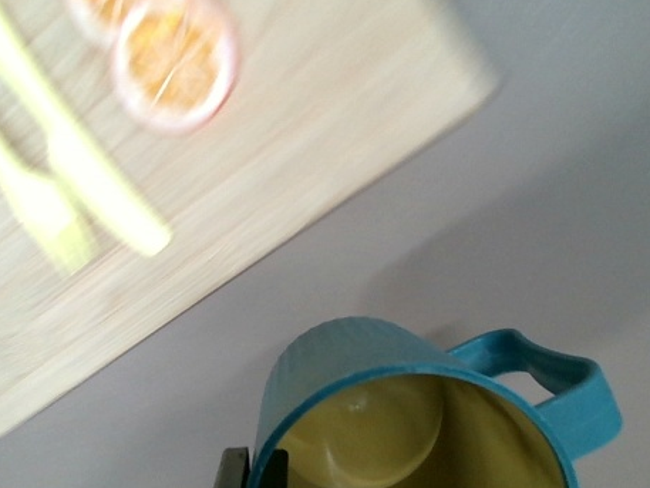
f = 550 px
Input: What's the range from the camera to the spot at pixel <606, 222>?
Output: 27.1 cm.
Input: At which pixel can you see the cup, and how far away, in cm?
Output: <430, 463>, 21.0 cm
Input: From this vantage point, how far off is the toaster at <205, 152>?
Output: No toaster in view.
